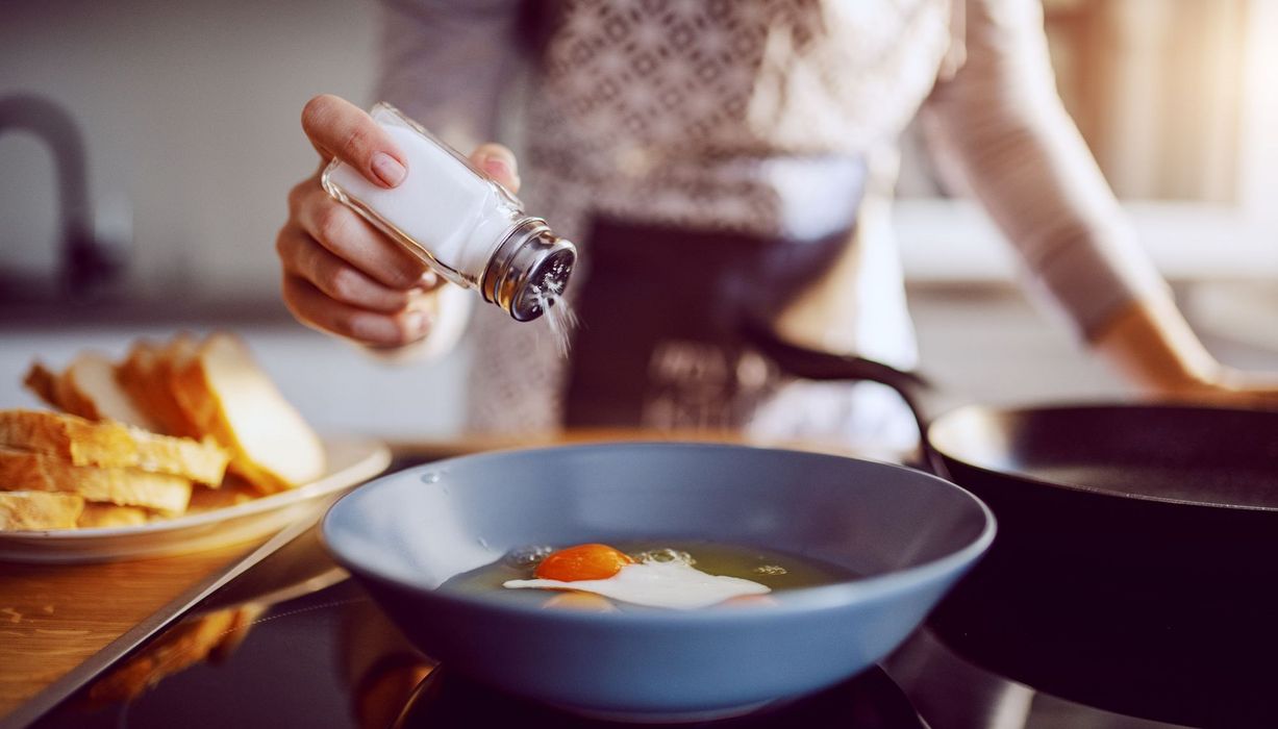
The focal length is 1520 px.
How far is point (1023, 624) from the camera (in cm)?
52.7
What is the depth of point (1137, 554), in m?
0.497
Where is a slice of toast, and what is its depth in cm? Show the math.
Position in the image: (247, 415)
Opposite edges: (192, 353), (305, 482)
Apparent size = sqrt((305 - 192)^2 + (482 - 353)^2) = 171 px
Physical size ≈ 7.8 cm
Depth = focal length * physical size / apparent size = 1520 * 7.8 / 171 = 69.3 cm
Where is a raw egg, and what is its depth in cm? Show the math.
Position in the image: (635, 579)
Opposite edges: (505, 582), (771, 589)
Apparent size = sqrt((771 - 505)^2 + (589 - 582)^2) = 266 px
Physical size ≈ 9.2 cm
Depth = focal length * physical size / apparent size = 1520 * 9.2 / 266 = 52.6 cm
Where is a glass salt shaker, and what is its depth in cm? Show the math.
Position in the image: (459, 223)
Opposite edges: (333, 161), (561, 295)
Apparent size = sqrt((561 - 333)^2 + (295 - 161)^2) = 264 px
Physical size ≈ 10.1 cm
Depth = focal length * physical size / apparent size = 1520 * 10.1 / 264 = 58.2 cm
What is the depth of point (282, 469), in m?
0.674
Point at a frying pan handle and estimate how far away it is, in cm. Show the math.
Position in the image: (857, 374)
Opposite edges: (745, 327), (934, 417)
Apparent size = sqrt((934 - 745)^2 + (417 - 327)^2) = 209 px
Physical size ≈ 9.3 cm
Depth = focal length * physical size / apparent size = 1520 * 9.3 / 209 = 67.6 cm
